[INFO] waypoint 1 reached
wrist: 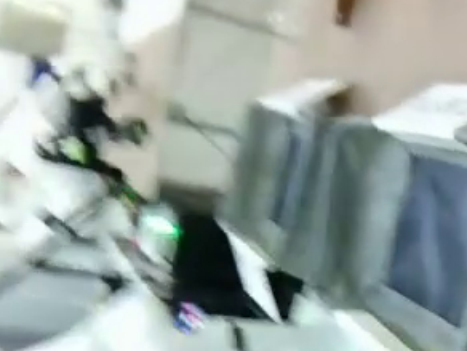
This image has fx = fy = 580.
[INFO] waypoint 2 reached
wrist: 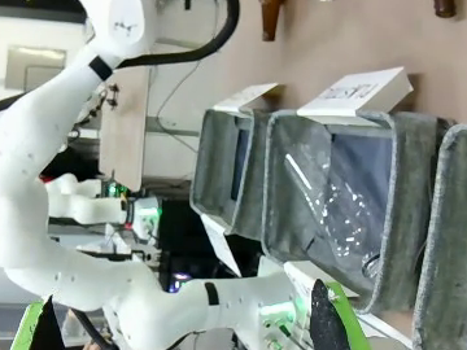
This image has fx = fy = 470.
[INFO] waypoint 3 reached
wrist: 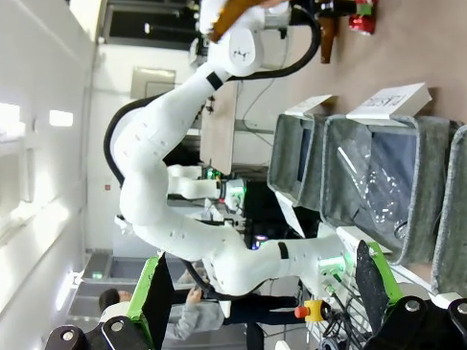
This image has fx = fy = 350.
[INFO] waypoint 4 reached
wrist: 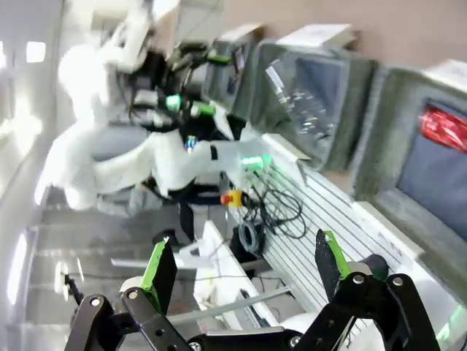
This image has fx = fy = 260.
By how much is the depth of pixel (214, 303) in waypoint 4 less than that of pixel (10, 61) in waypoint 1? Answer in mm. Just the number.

3870

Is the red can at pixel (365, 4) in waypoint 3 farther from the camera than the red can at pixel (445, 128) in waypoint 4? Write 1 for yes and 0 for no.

1

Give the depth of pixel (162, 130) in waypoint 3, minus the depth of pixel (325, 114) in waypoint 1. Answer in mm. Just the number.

-233

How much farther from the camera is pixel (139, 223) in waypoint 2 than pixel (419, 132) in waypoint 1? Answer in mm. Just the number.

1540

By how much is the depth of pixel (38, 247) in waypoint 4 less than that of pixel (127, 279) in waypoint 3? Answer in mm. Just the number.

2264

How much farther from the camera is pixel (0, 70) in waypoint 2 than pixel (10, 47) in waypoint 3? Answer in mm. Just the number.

2464

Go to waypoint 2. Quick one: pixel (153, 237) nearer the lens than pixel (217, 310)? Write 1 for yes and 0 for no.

0

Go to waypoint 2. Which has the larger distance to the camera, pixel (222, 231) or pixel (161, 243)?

pixel (161, 243)

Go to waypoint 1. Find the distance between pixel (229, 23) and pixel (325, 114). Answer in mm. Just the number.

2190

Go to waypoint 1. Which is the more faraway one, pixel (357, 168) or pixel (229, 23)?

pixel (229, 23)

